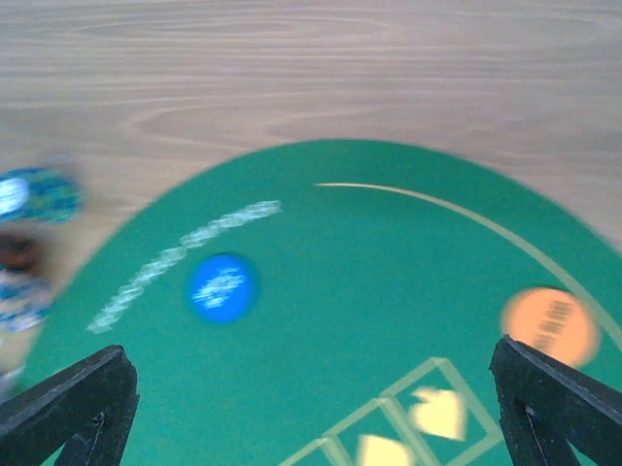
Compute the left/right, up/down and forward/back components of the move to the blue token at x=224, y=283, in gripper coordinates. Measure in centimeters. 6.4 left, 8.1 down, 15.8 forward
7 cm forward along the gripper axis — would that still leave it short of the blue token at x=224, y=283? yes
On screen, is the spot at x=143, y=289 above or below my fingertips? above
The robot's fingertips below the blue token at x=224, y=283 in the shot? yes
